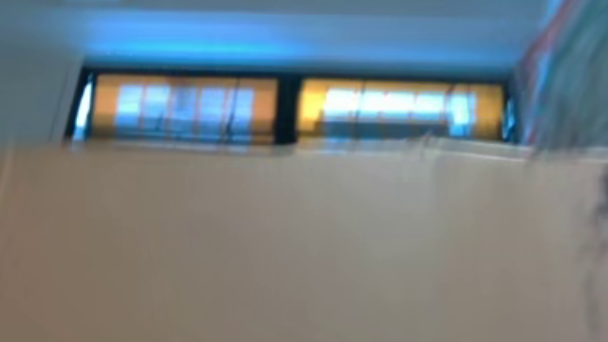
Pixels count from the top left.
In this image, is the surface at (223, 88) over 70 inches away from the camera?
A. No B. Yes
B.
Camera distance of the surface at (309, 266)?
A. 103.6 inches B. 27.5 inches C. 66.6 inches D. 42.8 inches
B.
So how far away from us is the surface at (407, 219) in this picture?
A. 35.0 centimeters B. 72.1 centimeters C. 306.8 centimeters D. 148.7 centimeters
B.
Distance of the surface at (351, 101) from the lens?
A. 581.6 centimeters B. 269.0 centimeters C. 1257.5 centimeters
B.
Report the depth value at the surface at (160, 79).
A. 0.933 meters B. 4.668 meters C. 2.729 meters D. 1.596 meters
C.
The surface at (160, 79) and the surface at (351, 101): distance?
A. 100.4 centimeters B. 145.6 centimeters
A.
